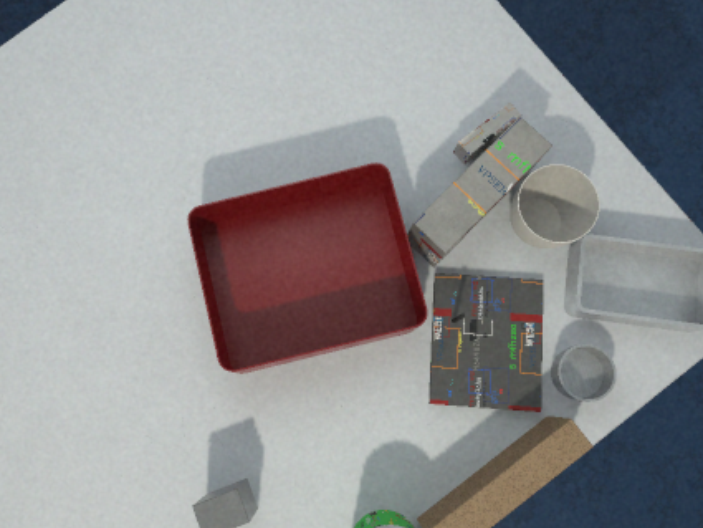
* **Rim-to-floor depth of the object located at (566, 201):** 0.088 metres
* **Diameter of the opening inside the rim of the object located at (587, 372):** 0.054 metres
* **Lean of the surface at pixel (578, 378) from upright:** 90°
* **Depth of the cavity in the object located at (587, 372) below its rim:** 0.030 metres
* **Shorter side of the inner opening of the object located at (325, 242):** 0.171 metres
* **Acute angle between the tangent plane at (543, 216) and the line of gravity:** 90°
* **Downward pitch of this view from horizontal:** 81°
